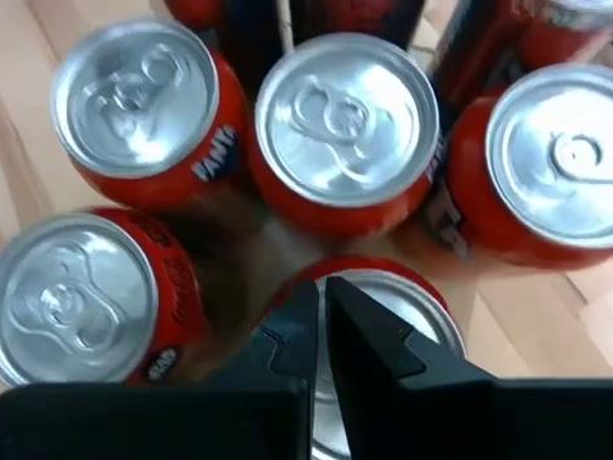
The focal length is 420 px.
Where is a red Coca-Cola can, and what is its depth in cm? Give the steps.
Pixel: (556, 189)
Endpoints: (522, 266), (602, 67)
Size in pixels = √((602 - 522)² + (266 - 67)²) = 214 px
Physical size ≈ 6.4 cm
Distance from the camera = focal length · physical size / size in pixels = 420 · 6.4 / 214 = 12.6 cm
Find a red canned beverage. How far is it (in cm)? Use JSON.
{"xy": [151, 114], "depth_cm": 12.9}
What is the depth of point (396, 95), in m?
0.125
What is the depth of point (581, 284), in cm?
26.9
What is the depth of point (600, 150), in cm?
11.7
